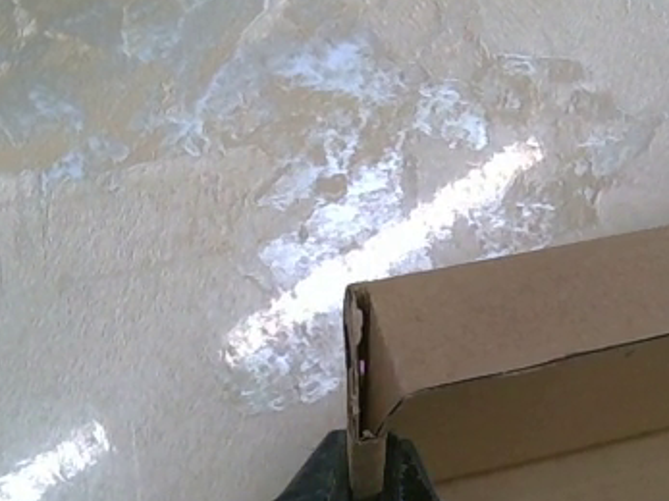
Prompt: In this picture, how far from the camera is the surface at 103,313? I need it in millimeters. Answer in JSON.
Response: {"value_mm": 180}

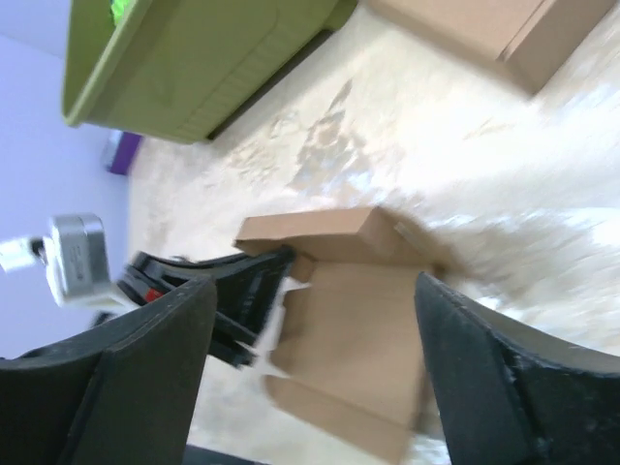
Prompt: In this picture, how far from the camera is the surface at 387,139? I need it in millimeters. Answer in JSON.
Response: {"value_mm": 308}

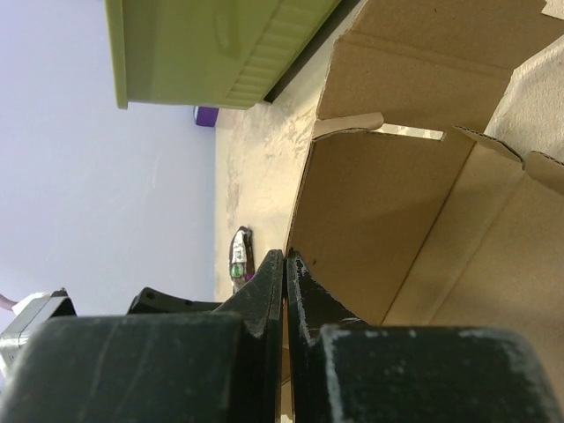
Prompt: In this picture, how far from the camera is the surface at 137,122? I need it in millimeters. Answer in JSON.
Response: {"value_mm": 688}

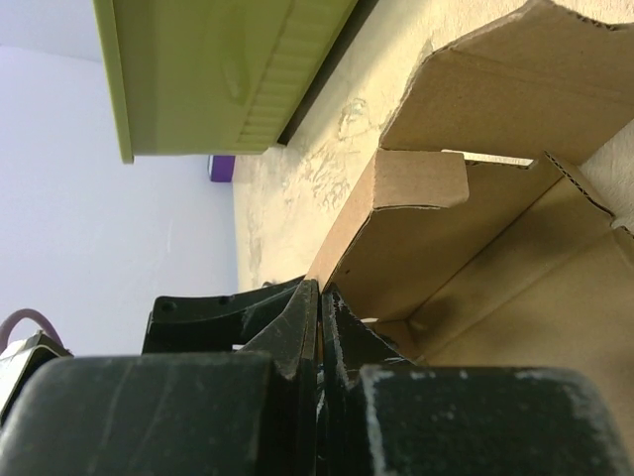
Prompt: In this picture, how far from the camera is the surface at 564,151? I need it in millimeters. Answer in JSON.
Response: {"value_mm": 125}

